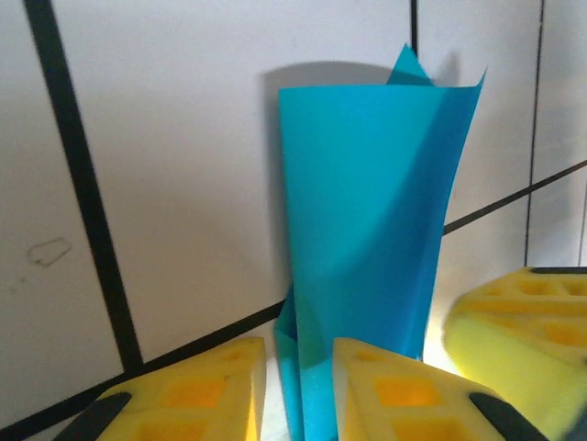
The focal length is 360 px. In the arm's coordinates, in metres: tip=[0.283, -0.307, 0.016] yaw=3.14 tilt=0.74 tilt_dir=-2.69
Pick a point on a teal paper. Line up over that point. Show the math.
Teal paper: pixel (371, 152)
Going straight down, the gripper lands at: (285, 347)
Gap right in the image ~ 0.028 m
Gap up in the image ~ 0.051 m
Image right, in the arm's axes = (cos(yaw), sin(yaw)) = (cos(3.14), sin(3.14)) = (-1.000, 0.002)
Image up, in the arm's axes = (-sin(yaw), cos(yaw)) = (-0.002, -1.000)
Move = gap right * image right + gap up * image up = 0.028 * (-1.000, 0.002) + 0.051 * (-0.002, -1.000) = (-0.028, -0.051) m
Goal = tip + move = (0.283, -0.307) + (-0.028, -0.051) = (0.255, -0.358) m
Distance to move = sqrt((-0.028)**2 + (-0.051)**2) = 0.058 m
Lined up to begin with (within 0.02 m)? 0.058 >= 0.02, so no
